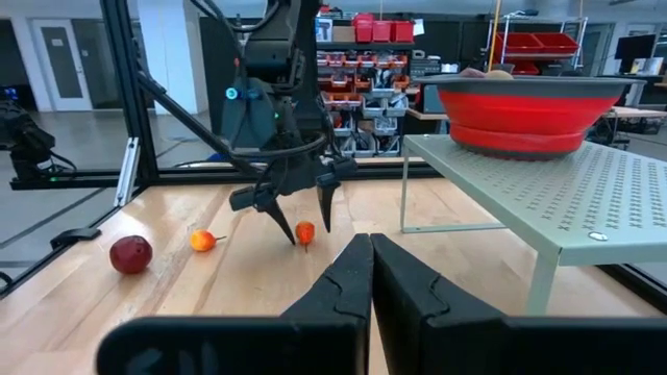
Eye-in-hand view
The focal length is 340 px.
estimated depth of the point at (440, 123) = 2.54m
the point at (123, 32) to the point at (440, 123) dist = 2.27m
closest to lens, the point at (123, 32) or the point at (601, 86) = the point at (601, 86)
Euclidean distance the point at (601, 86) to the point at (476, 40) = 5.16m
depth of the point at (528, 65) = 4.69m
